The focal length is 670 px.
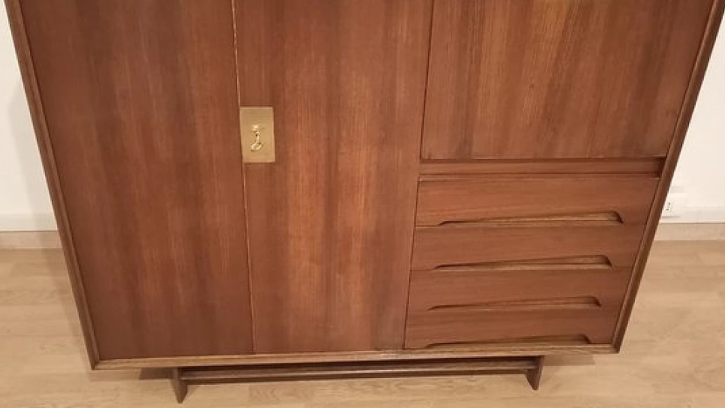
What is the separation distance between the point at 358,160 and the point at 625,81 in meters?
0.52

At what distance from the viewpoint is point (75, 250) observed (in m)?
1.37

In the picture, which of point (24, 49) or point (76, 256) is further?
point (76, 256)

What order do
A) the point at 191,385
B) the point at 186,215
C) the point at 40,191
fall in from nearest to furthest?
the point at 186,215 < the point at 191,385 < the point at 40,191

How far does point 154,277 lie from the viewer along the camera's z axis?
4.70ft

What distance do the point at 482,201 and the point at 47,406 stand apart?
1.16 meters

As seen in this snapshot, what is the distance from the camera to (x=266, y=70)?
46.4 inches

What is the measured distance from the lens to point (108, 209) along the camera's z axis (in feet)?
4.35

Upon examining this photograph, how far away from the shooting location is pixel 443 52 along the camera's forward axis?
118 centimetres

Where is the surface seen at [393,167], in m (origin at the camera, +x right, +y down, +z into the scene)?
(0.06, -0.07, 1.31)

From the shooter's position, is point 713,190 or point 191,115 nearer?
point 191,115

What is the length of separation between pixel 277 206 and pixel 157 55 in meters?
0.37

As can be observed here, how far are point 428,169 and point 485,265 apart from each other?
0.30 metres

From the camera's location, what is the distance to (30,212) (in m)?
2.10

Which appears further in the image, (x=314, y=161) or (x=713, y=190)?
(x=713, y=190)

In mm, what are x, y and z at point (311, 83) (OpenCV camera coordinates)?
(-92, -215, 1200)

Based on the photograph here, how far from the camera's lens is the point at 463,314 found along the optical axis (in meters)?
1.55

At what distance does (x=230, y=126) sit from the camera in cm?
124

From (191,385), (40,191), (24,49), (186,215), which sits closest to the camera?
(24,49)

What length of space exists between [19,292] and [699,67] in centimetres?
187

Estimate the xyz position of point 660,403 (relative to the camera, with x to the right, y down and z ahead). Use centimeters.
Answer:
(76, 51, 171)

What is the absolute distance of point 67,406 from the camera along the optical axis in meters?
1.66

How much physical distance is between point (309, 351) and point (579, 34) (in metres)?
0.92
